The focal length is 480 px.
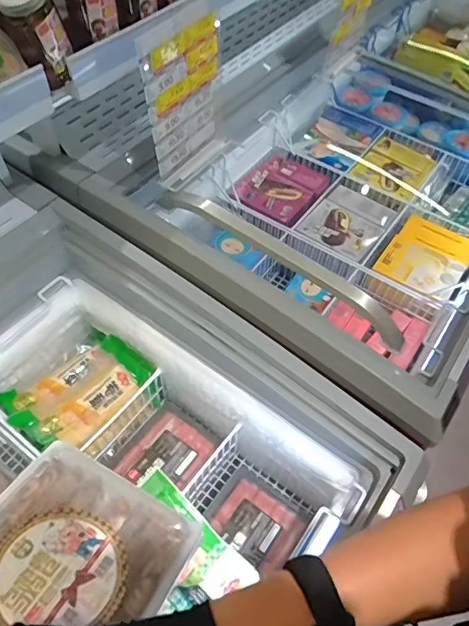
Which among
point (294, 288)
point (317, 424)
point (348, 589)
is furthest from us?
point (294, 288)

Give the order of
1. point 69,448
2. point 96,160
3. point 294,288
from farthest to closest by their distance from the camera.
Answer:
point 294,288
point 96,160
point 69,448

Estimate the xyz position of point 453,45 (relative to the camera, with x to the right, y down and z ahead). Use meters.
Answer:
(0.905, -1.108, 1.976)

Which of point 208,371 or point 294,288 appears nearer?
point 208,371

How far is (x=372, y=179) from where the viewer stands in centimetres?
129.7

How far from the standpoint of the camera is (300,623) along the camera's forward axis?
0.327 metres

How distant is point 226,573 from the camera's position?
721 millimetres

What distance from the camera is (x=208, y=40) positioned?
860 mm

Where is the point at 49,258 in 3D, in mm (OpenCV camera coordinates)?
(-355, -104, 914)

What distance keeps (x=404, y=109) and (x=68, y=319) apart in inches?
48.15

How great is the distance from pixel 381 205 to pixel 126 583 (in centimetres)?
112.0

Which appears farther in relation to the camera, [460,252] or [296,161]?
[296,161]

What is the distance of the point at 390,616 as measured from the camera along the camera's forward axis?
348 mm

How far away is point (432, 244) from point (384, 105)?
2.062 ft

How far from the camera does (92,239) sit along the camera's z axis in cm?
86.8

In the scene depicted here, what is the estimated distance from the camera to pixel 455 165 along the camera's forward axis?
4.626ft

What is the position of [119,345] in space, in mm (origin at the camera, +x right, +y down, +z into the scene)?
(-237, 66, 983)

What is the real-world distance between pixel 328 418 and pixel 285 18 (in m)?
1.237

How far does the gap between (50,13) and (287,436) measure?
730 mm

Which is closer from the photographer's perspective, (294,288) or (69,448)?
(69,448)

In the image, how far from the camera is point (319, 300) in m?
1.101

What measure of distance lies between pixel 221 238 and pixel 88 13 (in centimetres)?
50.5

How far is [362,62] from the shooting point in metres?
1.426
